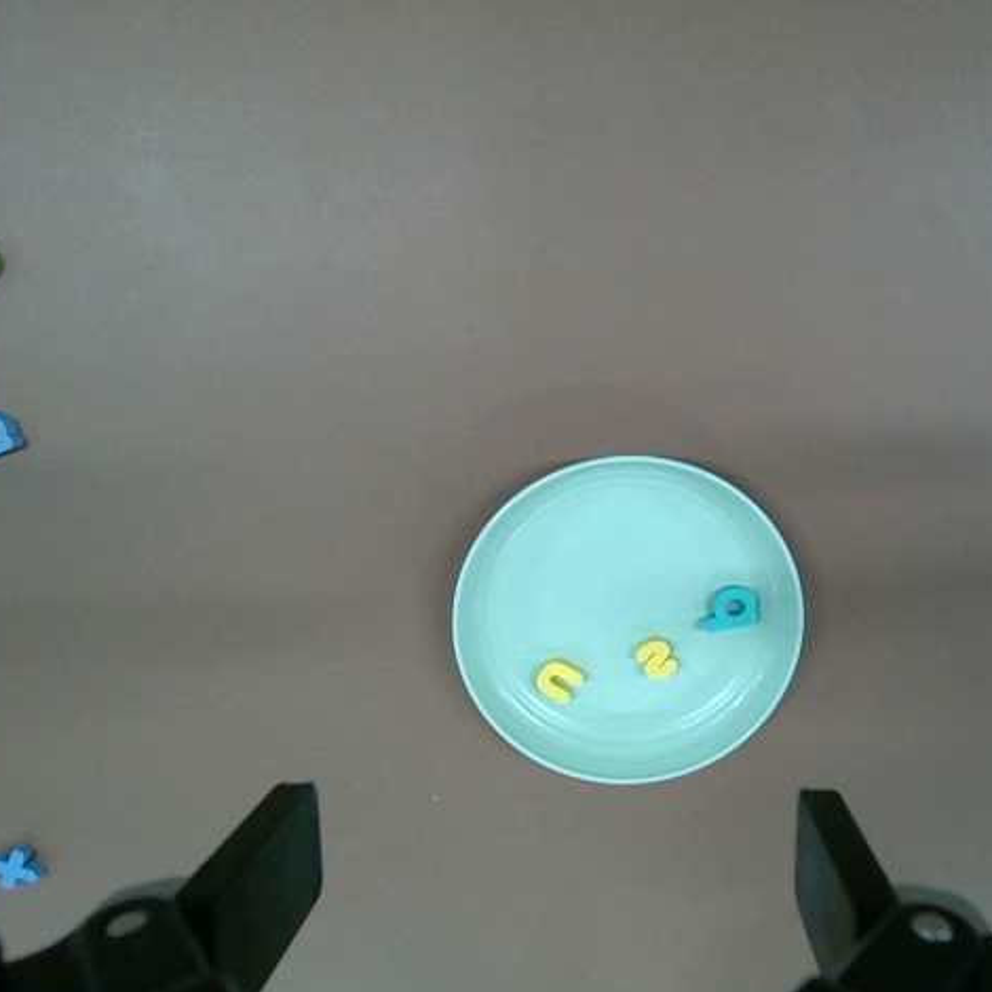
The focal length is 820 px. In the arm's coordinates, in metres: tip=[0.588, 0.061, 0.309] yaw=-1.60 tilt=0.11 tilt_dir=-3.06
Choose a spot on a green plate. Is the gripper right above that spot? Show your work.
Green plate: pixel (573, 537)
Where the gripper would land: (588, 498)
Offset right in the image ≈ -0.009 m
Offset up in the image ≈ -0.023 m
Image right, in the arm's axes = (cos(yaw), sin(yaw)) = (cos(-1.60), sin(-1.60)) = (-0.029, -1.000)
Image up, in the arm's axes = (-sin(yaw), cos(yaw)) = (1.000, -0.029)
Move = offset right · image right + offset up · image up = -0.009 · (-0.029, -1.000) + (-0.023) · (1.000, -0.029) = (-0.023, 0.010) m
Goal = tip + move = (0.588, 0.061) + (-0.023, 0.010) = (0.565, 0.071) m
Distance to move = √((-0.023)² + 0.010²) = 0.025 m
Lined up (within 0.02 m)? 0.025 ≥ 0.02, so no
